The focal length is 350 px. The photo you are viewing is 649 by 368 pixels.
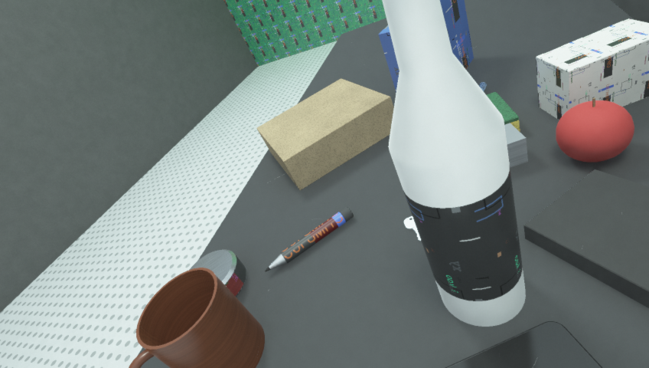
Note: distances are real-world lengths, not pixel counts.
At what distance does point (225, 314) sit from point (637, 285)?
351 mm

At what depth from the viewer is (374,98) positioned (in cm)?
61.7

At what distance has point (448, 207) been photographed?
235 millimetres

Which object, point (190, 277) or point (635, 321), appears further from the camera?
point (190, 277)

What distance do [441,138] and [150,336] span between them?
0.34m

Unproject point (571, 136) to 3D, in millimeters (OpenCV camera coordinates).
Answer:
(272, -53, 387)

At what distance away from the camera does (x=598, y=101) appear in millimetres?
387

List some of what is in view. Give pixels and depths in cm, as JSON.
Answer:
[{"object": "box", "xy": [327, 129], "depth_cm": 59.5}, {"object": "marker", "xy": [312, 238], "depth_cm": 47.7}]

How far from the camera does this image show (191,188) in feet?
7.74

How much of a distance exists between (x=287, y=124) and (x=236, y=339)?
0.43 m

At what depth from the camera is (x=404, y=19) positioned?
0.19 m

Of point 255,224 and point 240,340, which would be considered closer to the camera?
point 240,340

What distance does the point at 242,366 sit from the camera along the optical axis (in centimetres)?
36.2

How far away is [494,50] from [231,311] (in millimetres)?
702

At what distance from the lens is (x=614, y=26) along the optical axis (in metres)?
0.46

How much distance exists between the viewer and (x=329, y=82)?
96.9cm

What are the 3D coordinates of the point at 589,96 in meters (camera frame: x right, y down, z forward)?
(0.335, -0.111, 0.443)
